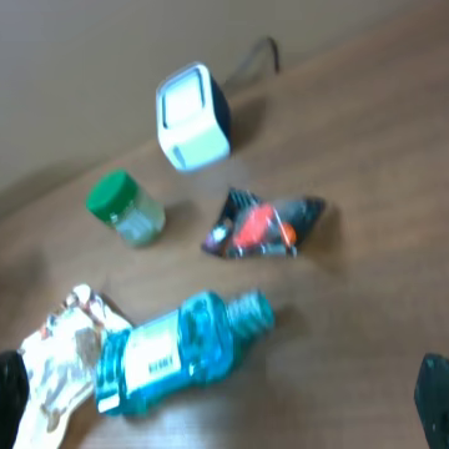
Fingertips to the jar at (121,205): how far? Answer in a sentence.
=> The gap is 40.5 centimetres.
Is the mouthwash bottle at (177,353) left or right of the robot hand? Answer in a sentence.
=> I'm going with left.
From the tips of the fingers, how far forward along the approach axis is the mouthwash bottle at (177,353)? Tell me briefly.
=> Estimated 18.4 centimetres.
